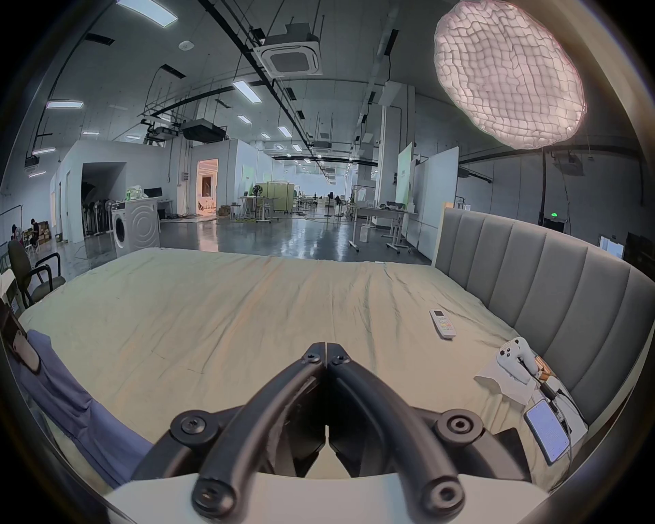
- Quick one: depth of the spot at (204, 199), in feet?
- About 20.6ft from the camera.
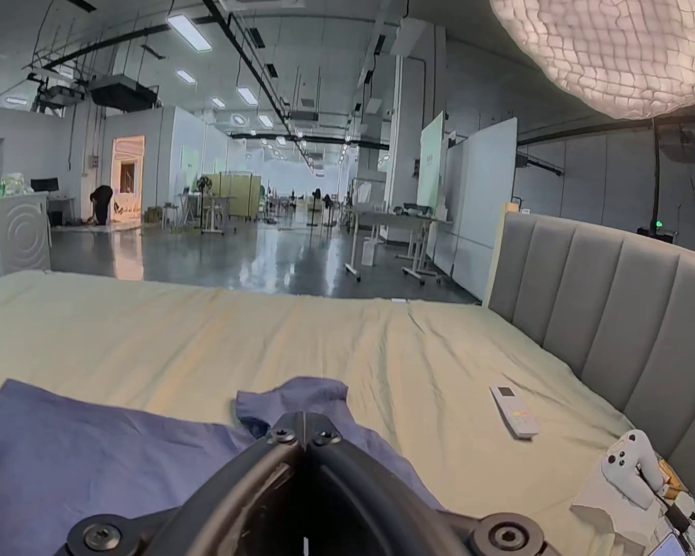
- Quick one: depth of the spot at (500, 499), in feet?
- About 0.9ft from the camera.
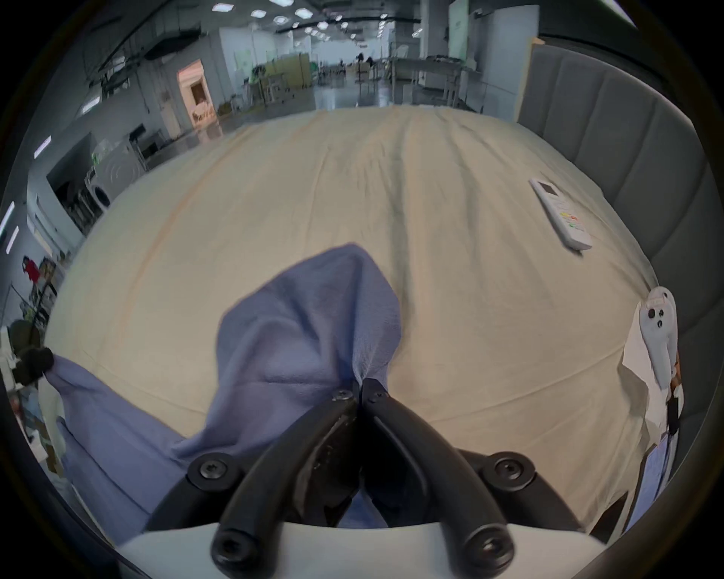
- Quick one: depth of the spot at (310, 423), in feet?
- About 0.2ft from the camera.
